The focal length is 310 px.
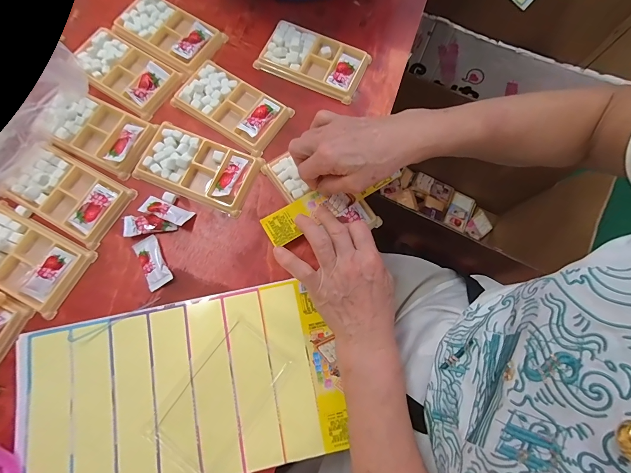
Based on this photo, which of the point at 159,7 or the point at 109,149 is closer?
the point at 109,149

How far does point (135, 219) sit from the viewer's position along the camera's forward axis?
35.4 centimetres

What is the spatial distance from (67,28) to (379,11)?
17.15 inches

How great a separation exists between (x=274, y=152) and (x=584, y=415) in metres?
0.360

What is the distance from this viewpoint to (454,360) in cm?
27.8

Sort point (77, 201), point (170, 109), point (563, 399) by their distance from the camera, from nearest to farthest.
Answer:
point (563, 399)
point (77, 201)
point (170, 109)

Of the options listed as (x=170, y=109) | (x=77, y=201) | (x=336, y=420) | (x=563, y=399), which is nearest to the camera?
(x=563, y=399)

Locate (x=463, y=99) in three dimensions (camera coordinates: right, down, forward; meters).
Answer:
(0.336, -0.311, 0.703)

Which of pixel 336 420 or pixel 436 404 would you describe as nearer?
pixel 436 404

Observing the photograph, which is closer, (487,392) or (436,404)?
(487,392)

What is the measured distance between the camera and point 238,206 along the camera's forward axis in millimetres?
363

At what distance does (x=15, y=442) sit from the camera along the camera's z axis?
0.300 m

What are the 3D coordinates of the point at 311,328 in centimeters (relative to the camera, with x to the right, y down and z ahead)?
(-0.4, 10.0, 33.5)

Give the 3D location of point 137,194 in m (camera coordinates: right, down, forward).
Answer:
(-0.213, -0.050, 0.371)

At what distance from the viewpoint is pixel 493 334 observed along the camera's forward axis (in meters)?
0.260

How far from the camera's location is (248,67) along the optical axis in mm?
418

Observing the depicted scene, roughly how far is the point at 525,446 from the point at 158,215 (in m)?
0.377

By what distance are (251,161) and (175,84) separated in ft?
0.509

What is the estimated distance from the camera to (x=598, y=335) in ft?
0.599

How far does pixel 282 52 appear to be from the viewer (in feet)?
1.332

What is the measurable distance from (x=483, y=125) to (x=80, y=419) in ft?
1.587

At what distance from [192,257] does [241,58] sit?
0.278 metres

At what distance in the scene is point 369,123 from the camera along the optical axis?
0.990 feet
